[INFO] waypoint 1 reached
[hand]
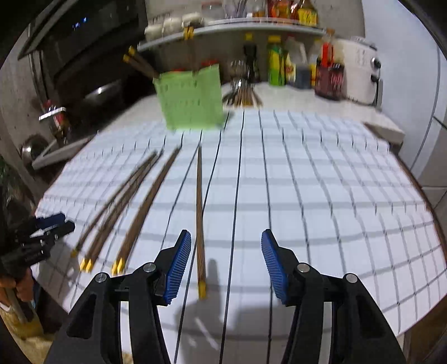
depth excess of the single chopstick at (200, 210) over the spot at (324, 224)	3.6 centimetres
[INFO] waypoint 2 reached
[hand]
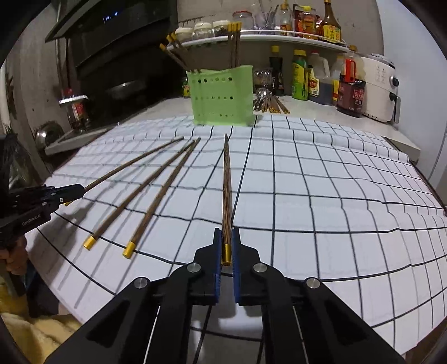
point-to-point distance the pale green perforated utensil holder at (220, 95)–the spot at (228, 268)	32.6 centimetres
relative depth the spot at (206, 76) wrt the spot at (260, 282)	23.0 centimetres
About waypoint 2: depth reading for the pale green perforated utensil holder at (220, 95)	32.0 centimetres
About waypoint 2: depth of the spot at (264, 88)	63.1 centimetres
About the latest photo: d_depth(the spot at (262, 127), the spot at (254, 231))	15.9 centimetres
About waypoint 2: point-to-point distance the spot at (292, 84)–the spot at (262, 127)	53.1 centimetres
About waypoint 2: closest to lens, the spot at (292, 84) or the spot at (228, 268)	the spot at (228, 268)
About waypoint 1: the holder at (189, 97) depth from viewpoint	31.4 centimetres
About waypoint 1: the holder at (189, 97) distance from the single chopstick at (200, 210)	24.4 centimetres
